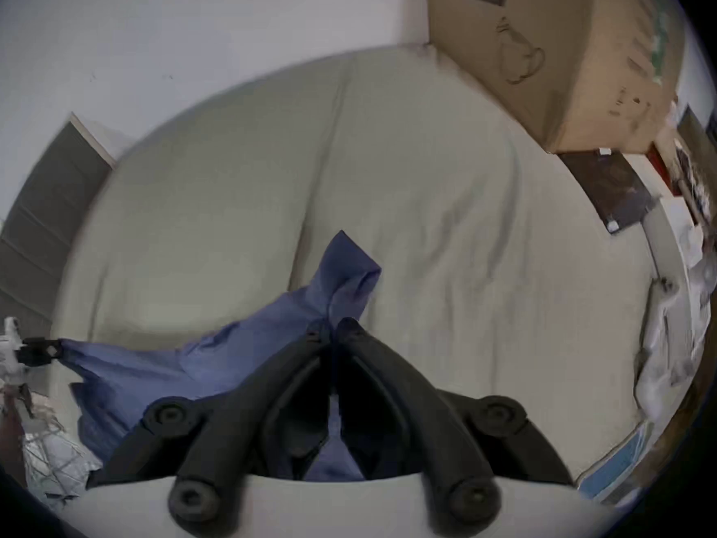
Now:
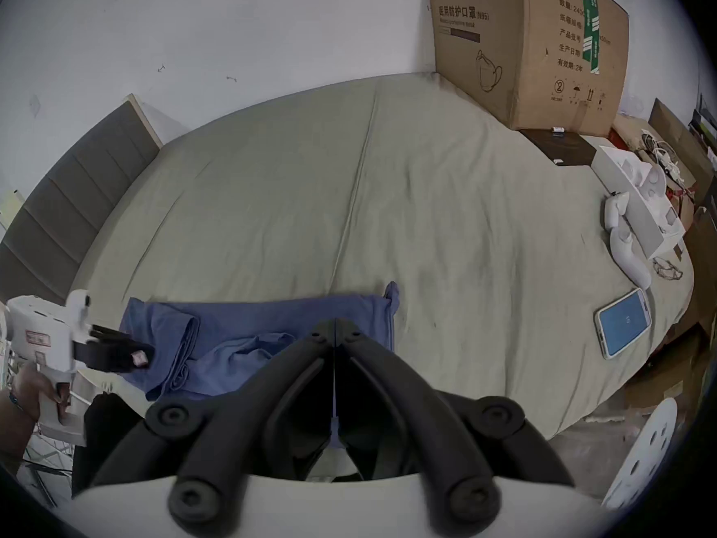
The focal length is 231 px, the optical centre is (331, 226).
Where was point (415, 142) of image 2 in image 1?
[390, 198]
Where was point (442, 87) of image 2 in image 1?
[441, 66]
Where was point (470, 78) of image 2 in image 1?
[483, 57]
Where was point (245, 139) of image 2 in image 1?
[169, 171]
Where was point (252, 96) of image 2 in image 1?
[194, 94]
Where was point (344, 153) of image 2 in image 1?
[268, 223]
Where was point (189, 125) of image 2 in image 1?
[136, 136]
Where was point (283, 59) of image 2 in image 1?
[223, 44]
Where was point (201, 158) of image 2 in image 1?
[130, 197]
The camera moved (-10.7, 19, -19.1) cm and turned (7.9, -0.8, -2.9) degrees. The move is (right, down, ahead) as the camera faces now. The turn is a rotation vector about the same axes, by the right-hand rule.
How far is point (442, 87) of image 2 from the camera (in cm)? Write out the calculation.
Match in image 1: (441, 66)
Lens distortion: too large to triangulate
Depth by eye ≈ 67.8 cm
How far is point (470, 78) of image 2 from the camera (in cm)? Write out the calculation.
Match in image 1: (483, 57)
Lens distortion: too large to triangulate
Depth by eye ≈ 57.4 cm
